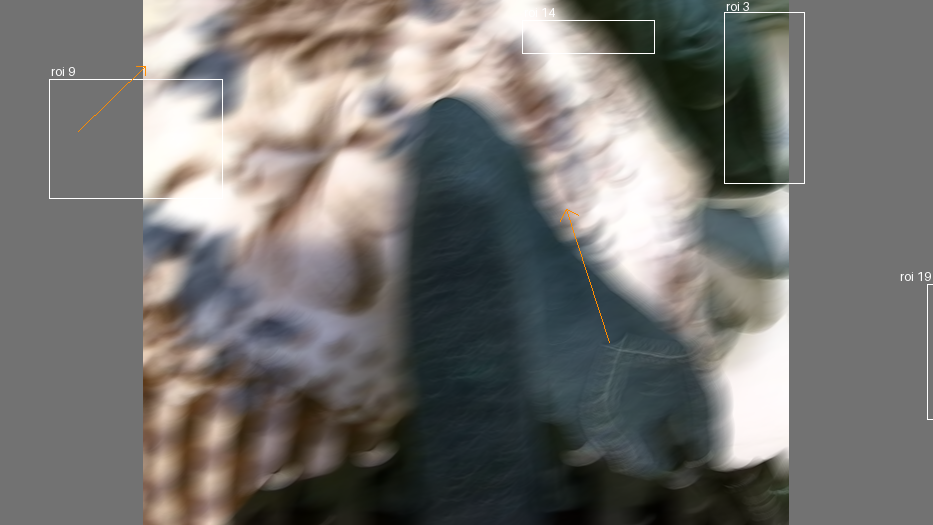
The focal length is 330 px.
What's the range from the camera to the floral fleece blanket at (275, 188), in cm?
14.7

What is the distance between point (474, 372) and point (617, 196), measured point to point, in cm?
34.1

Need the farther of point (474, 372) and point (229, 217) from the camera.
point (229, 217)

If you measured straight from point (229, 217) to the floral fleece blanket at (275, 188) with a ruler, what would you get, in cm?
2.9

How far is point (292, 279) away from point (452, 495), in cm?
13.0

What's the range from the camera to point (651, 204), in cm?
41.8

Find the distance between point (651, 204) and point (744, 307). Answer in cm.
39.2

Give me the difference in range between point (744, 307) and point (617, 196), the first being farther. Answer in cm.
15.5

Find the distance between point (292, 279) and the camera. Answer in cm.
14.8

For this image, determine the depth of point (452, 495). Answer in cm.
6.3

